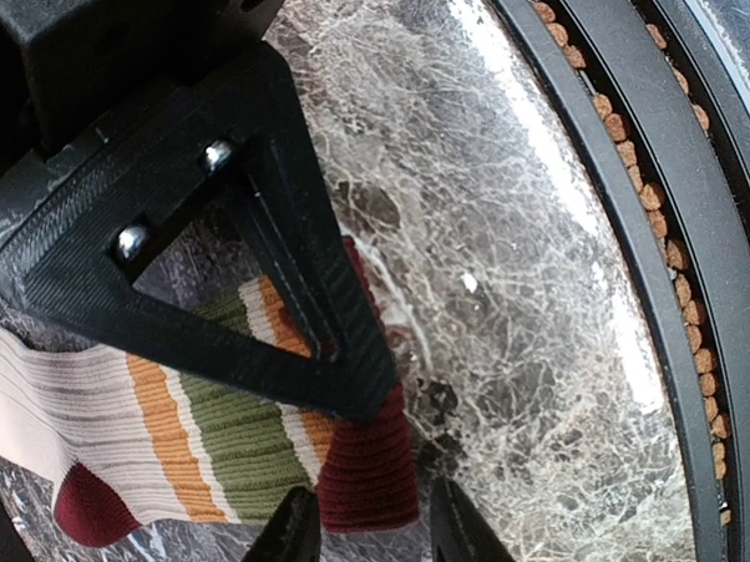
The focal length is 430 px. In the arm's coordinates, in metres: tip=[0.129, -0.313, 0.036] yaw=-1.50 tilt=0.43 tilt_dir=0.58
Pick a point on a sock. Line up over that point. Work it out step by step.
Sock: pixel (140, 442)
Spot straight below the gripper: (381, 490)
Error right in the image ~ -0.093 m
Error up in the image ~ -0.006 m, ignoring height (the point only appears above the landing spot because of the viewpoint)
Image right, in the arm's axes = (cos(yaw), sin(yaw)) = (cos(-1.50), sin(-1.50)) = (0.071, -0.997)
Image up, in the arm's axes = (-sin(yaw), cos(yaw)) = (0.997, 0.071)
Move = error right * image right + error up * image up = -0.093 * (0.071, -0.997) + (-0.006) * (0.997, 0.071) = (-0.013, 0.092) m
Goal = tip + move = (0.129, -0.313) + (-0.013, 0.092) = (0.116, -0.221) m
Distance to move = sqrt((-0.013)**2 + 0.092**2) = 0.093 m
Lined up to begin with (within 0.02 m)? 0.093 >= 0.02, so no
